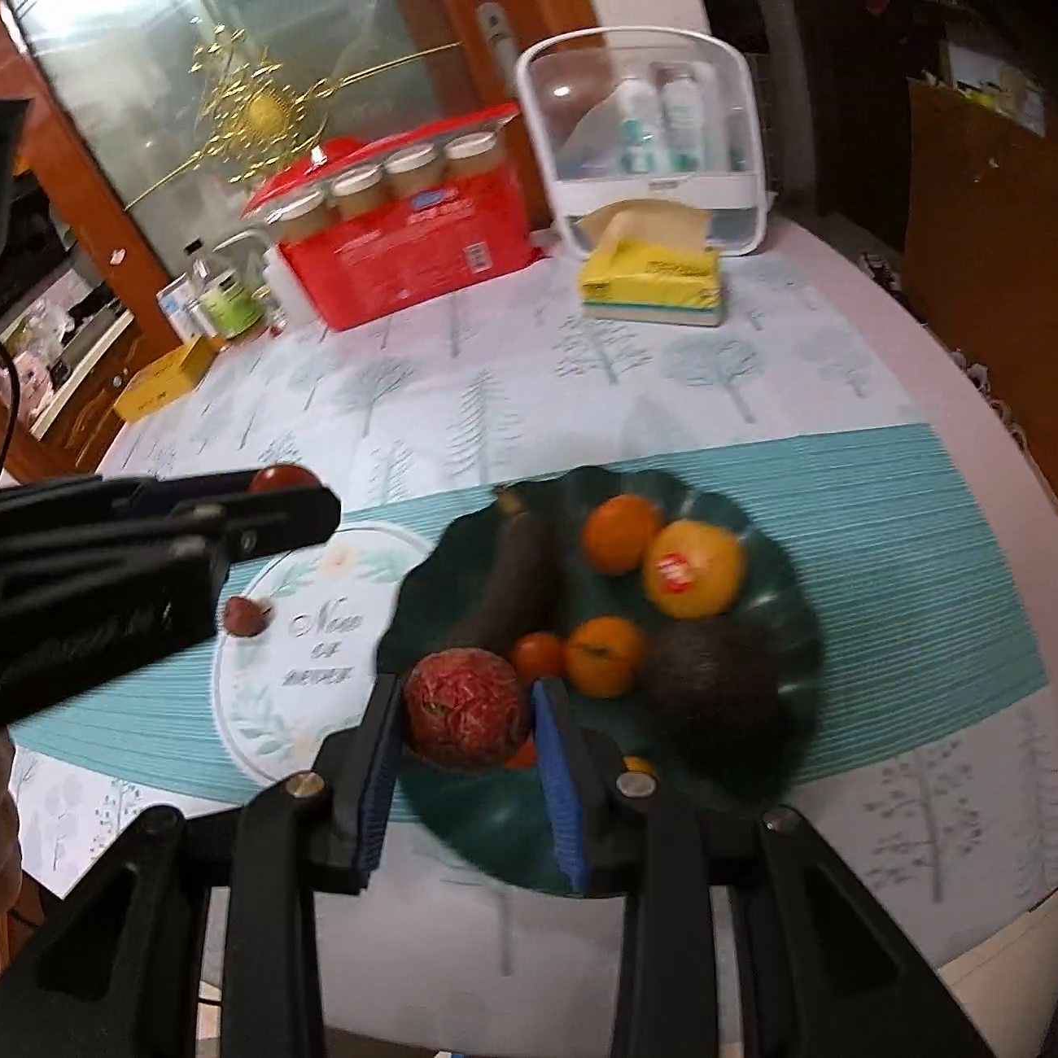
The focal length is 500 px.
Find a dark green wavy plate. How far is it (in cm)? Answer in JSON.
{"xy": [490, 817], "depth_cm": 21.3}
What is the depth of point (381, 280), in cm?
51.5
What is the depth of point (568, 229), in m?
0.464
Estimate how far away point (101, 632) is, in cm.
5.9
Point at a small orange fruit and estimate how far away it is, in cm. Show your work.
Position in the image: (626, 523)
Endpoints: (596, 569), (640, 496)
Size in the image = sqrt((640 - 596)**2 + (569 - 496)**2) = 85 px
True size ~ 4.6 cm
Depth = focal length * true size / size in the image = 500 * 4.6 / 85 = 27.1 cm
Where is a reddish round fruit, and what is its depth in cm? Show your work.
Position in the image: (467, 706)
Endpoints: (407, 714), (527, 702)
Size in the image = sqrt((527 - 407)**2 + (714 - 702)**2) = 121 px
True size ~ 2.6 cm
Depth = focal length * true size / size in the image = 500 * 2.6 / 121 = 10.7 cm
